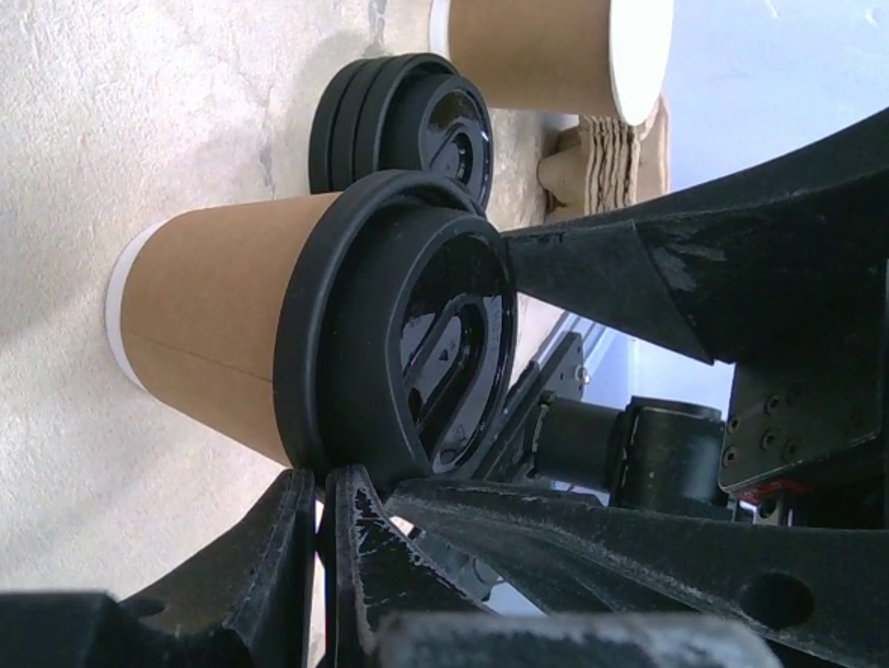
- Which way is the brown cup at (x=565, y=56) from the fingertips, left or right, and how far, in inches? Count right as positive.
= +3.8
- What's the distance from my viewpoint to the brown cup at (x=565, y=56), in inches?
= 10.7
